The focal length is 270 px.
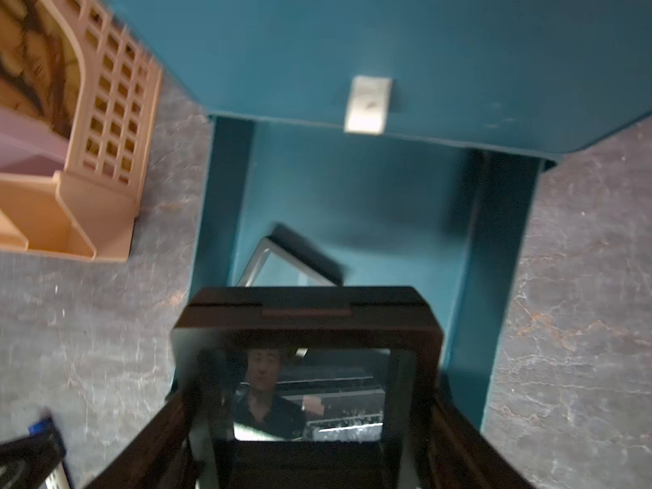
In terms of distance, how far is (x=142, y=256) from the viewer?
301 millimetres

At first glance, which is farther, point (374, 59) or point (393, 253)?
point (393, 253)

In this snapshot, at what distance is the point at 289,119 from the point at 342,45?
0.058 meters

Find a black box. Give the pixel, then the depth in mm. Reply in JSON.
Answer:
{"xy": [307, 322], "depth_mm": 70}

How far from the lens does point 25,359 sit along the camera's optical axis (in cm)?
29.7

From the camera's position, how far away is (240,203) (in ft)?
0.706

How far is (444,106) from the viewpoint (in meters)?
0.118

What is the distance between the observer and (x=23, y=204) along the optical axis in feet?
0.827

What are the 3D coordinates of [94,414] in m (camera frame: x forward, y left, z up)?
(0.286, 0.256, -0.175)

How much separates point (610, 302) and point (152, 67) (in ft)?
1.739

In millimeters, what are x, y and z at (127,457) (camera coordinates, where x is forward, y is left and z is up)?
(60, 46, -46)

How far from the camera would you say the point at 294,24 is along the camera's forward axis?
87mm

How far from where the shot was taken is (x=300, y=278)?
0.698ft

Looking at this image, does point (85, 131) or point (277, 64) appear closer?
point (277, 64)

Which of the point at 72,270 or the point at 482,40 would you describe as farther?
the point at 72,270

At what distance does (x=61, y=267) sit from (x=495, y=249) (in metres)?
0.444

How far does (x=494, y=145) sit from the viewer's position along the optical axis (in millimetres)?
151

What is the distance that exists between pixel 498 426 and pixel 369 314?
0.274 m
